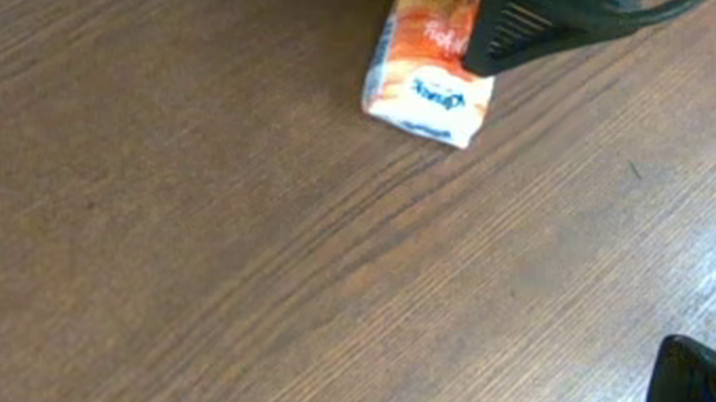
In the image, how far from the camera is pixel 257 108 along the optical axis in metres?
0.32

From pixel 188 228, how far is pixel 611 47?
249 millimetres

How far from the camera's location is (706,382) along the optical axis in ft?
0.29

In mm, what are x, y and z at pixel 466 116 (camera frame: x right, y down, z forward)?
(50, -40, 321)

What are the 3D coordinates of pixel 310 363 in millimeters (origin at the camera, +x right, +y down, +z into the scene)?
(-21, 68, 294)

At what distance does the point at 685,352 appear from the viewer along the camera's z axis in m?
0.09

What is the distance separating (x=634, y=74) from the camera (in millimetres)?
378

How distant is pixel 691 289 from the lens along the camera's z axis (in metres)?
0.34

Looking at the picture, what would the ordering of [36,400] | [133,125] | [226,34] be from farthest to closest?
[226,34] > [133,125] > [36,400]

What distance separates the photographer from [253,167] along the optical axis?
0.32 meters

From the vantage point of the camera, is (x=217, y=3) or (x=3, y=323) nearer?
(x=3, y=323)

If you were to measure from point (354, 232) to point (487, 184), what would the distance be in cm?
7.2

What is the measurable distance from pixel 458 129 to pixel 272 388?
0.467ft

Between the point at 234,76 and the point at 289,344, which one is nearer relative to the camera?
the point at 289,344

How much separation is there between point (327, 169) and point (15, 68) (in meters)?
0.15

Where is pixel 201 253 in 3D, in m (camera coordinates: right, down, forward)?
(-0.069, 0.023, 0.298)

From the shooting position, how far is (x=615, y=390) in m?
0.32

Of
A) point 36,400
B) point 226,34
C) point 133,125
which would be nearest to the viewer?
point 36,400

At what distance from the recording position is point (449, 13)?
329 mm

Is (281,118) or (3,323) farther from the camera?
(281,118)

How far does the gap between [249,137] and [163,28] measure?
71mm

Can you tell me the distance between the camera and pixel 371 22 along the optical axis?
35.2 cm

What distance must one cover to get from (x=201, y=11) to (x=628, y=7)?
0.20m
